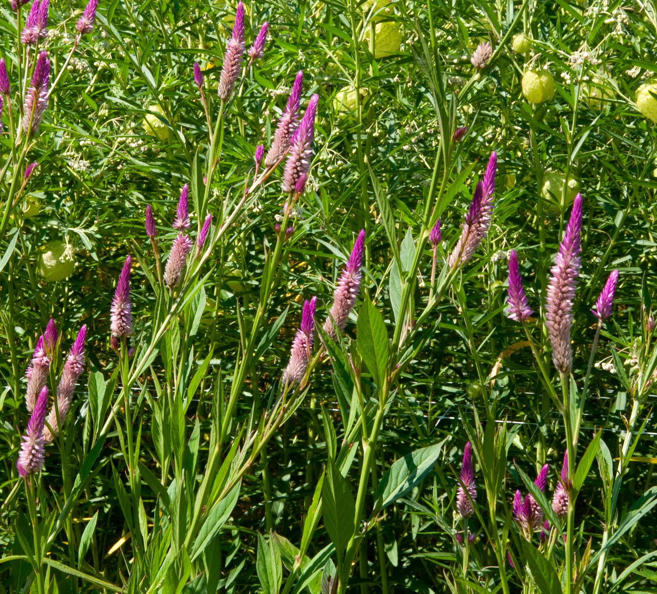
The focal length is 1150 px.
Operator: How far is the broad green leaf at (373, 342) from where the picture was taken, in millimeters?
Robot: About 870 mm.
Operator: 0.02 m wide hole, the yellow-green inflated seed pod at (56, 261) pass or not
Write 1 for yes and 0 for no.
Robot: 0
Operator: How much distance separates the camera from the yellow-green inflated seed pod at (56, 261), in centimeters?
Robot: I'd estimate 164.3 cm.
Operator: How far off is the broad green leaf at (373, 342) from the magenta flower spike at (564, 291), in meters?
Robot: ~0.152 m
